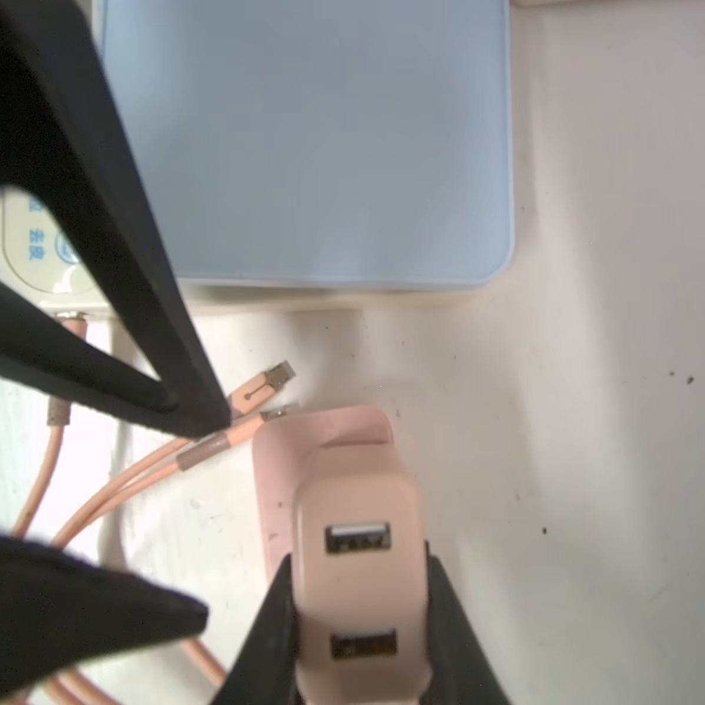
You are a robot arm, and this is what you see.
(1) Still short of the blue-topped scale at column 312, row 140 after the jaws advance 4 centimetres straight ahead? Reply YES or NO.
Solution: YES.
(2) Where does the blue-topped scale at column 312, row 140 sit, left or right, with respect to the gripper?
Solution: Left.
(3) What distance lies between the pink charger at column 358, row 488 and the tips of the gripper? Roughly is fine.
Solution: Approx. 3 centimetres.
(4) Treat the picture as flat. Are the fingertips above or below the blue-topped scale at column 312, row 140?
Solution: Below.
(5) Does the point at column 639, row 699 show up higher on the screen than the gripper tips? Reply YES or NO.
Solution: NO.
